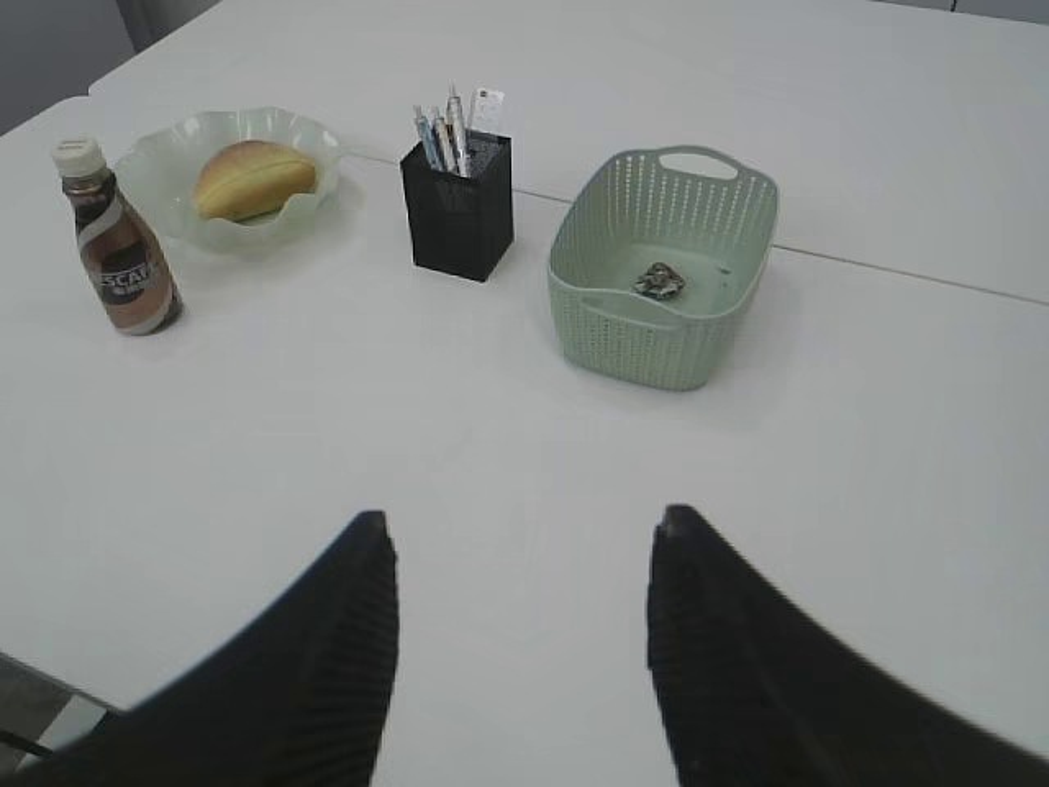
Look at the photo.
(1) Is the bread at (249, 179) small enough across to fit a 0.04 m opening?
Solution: Nope
